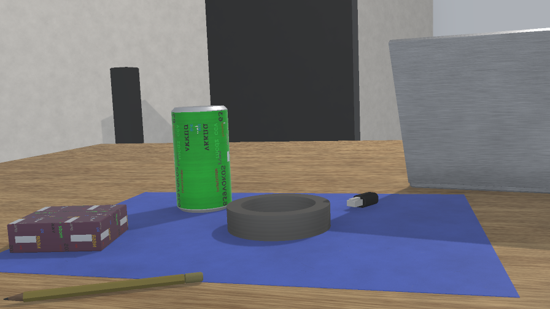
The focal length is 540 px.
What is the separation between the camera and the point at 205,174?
2.014ft

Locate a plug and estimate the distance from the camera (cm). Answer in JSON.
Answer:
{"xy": [363, 200], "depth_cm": 61.2}

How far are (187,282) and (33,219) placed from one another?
19.8cm

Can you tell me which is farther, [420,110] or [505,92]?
[420,110]

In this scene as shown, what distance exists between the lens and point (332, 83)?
2.255 meters

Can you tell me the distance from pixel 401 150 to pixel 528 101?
54.4cm

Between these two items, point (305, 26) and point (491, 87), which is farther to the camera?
point (305, 26)

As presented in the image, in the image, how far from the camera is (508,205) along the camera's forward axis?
600 millimetres

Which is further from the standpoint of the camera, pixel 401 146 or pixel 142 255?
pixel 401 146

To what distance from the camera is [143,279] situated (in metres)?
0.387

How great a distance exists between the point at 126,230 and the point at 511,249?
365 mm

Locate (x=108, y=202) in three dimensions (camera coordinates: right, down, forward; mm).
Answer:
(-220, 63, 710)

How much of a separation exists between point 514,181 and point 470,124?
96 mm

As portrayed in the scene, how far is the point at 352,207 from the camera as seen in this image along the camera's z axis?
0.619 metres

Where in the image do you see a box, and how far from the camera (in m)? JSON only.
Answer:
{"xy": [68, 228], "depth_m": 0.483}

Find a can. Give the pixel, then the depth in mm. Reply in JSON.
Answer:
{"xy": [201, 158], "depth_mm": 611}

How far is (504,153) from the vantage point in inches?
25.39

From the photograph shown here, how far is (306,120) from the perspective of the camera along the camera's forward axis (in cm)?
230.4

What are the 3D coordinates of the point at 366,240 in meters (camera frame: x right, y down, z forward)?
(0.083, 0.078, 0.487)

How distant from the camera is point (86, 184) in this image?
854 millimetres
